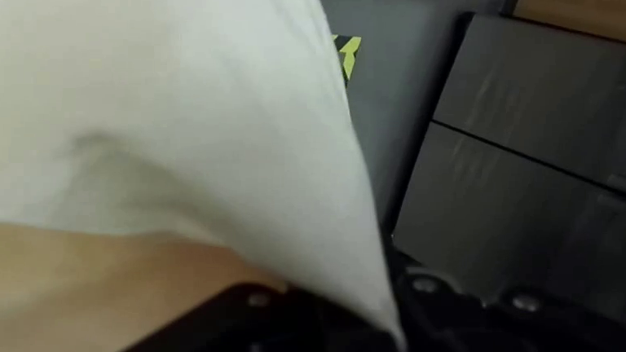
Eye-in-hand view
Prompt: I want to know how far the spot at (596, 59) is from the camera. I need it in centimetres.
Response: 184

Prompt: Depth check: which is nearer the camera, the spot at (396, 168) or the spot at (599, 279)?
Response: spot at (599, 279)

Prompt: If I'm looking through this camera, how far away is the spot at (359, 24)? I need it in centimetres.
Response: 171

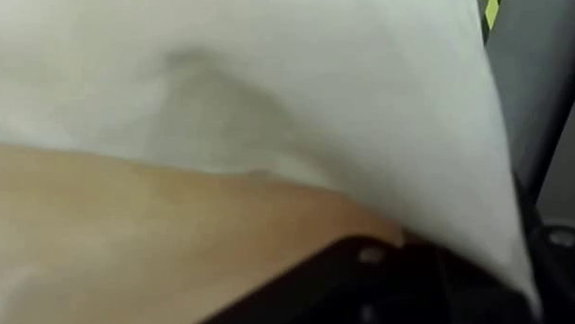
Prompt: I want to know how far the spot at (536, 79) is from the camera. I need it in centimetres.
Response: 190

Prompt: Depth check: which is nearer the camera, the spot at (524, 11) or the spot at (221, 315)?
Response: spot at (221, 315)

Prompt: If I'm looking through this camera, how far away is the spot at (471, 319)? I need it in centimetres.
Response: 9

